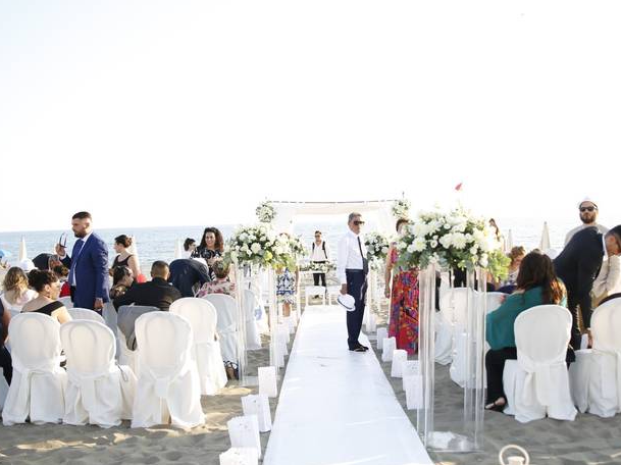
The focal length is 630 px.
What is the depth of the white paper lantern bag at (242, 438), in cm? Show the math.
Endpoints: (228, 421), (261, 456)
Physical size ~ 34.5 cm
Apparent size = sqrt((261 - 228)**2 + (456 - 421)**2) = 48 px
Depth = focal length * physical size / apparent size = 630 * 34.5 / 48 = 452.8 cm
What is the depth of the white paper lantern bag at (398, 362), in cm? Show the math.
Endpoints: (401, 349), (396, 378)
Physical size ~ 34.0 cm
Apparent size = sqrt((401 - 396)**2 + (378 - 349)**2) = 29 px
Depth = focal length * physical size / apparent size = 630 * 34.0 / 29 = 738.6 cm
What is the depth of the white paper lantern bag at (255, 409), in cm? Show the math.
Endpoints: (260, 394), (260, 432)
Physical size ~ 32.1 cm
Apparent size = 432 - 394 = 38 px
Depth = focal length * physical size / apparent size = 630 * 32.1 / 38 = 532.2 cm
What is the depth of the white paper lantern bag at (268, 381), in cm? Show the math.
Endpoints: (268, 366), (269, 397)
Physical size ~ 32.8 cm
Apparent size = sqrt((269 - 268)**2 + (397 - 366)**2) = 31 px
Depth = focal length * physical size / apparent size = 630 * 32.8 / 31 = 666.6 cm
